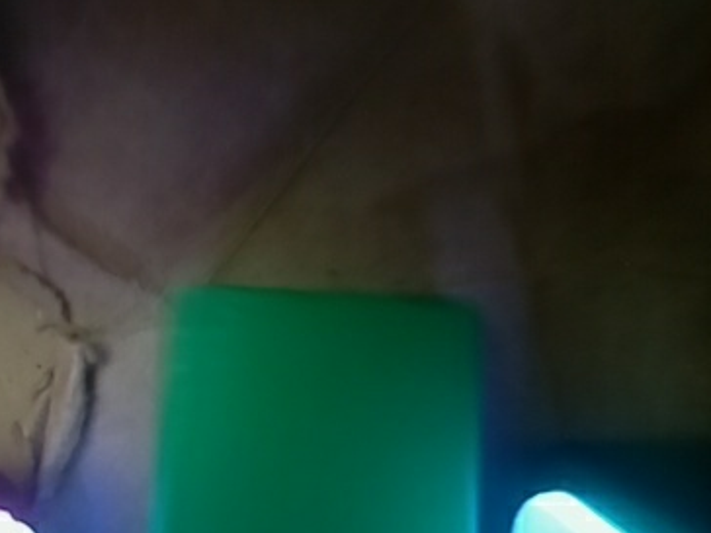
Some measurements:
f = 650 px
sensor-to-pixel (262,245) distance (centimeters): 8.9
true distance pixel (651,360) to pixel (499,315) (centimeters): 2.4
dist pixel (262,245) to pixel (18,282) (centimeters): 3.4
